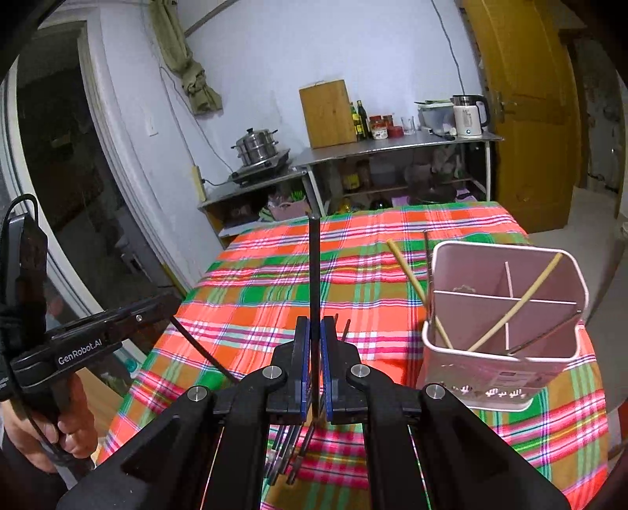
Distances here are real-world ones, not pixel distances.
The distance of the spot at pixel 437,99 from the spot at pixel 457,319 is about 1622 mm.
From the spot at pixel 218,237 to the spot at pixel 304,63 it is 1320 mm.
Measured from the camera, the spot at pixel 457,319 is 178 mm away.
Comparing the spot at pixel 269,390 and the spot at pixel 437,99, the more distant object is the spot at pixel 437,99.
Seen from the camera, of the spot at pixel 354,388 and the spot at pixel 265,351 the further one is the spot at pixel 265,351.
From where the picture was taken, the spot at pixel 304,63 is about 1166 mm away.
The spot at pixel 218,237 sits 1550 mm from the camera.
